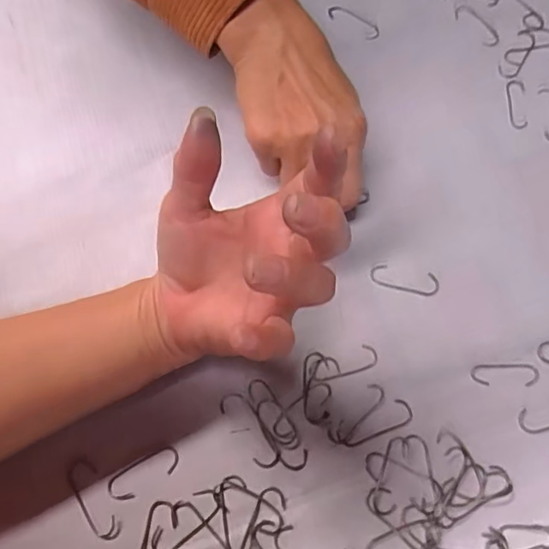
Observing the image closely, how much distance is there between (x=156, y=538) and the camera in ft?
0.94

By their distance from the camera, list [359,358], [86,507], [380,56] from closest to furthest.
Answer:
[86,507], [359,358], [380,56]

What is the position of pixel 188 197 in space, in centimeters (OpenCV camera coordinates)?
(-3.8, -3.4, 24.0)

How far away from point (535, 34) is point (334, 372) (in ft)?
1.04

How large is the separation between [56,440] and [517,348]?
277 mm

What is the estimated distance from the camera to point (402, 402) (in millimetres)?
318

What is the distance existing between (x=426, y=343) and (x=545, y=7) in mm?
307

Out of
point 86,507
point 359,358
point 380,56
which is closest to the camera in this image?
point 86,507

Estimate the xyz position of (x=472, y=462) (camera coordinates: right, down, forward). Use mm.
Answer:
(112, 106, 307)

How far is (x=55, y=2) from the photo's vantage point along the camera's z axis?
42.3 cm

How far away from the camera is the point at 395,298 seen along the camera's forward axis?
0.35m

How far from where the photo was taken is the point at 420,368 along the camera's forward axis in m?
0.33

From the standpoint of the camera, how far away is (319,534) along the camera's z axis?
0.956ft

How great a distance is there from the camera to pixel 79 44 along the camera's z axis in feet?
1.35

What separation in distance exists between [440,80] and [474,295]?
0.17m

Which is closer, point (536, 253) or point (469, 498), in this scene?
point (469, 498)

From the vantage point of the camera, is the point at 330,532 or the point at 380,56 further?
the point at 380,56

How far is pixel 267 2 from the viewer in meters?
0.30

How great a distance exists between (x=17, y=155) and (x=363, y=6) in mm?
291

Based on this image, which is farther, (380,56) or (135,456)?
(380,56)

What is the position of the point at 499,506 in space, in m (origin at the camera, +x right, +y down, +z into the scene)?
(0.124, 0.128, 0.298)

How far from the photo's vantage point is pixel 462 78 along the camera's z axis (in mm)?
408

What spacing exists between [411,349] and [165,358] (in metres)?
0.15
